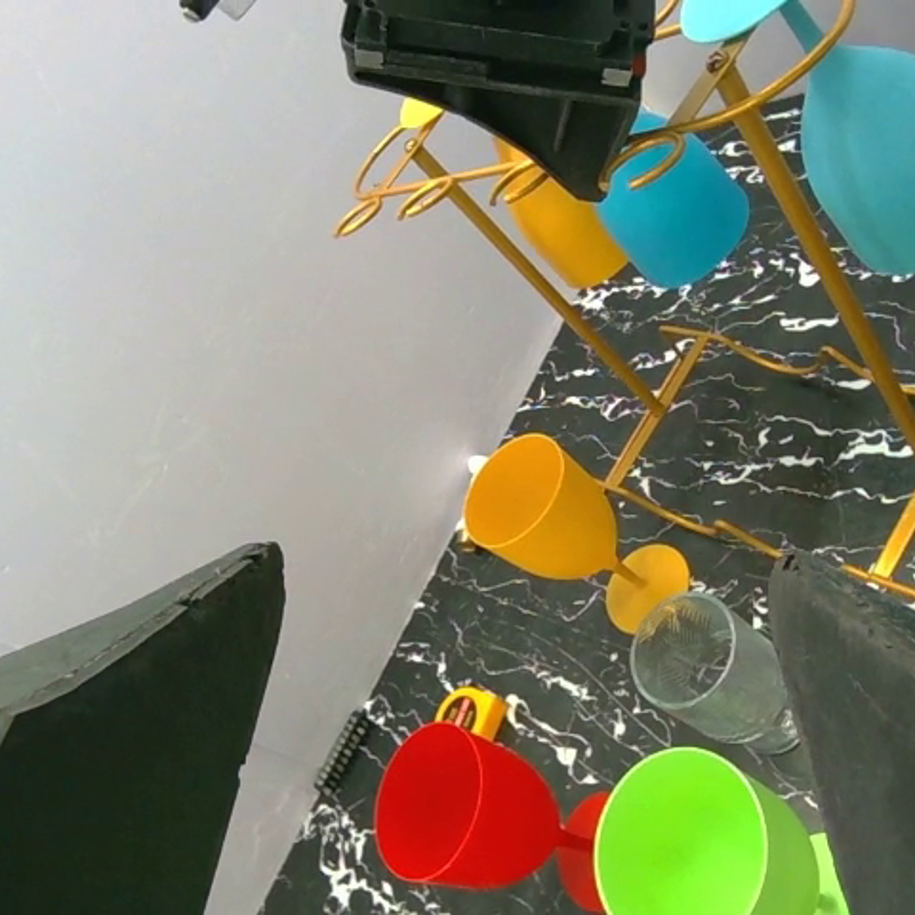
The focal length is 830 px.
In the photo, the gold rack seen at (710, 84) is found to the right of the gripper.
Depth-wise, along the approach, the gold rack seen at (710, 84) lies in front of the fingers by 9 inches.
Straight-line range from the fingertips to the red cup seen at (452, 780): 15 inches.
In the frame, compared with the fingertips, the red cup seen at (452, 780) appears lower.
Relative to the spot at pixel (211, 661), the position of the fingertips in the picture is higher.
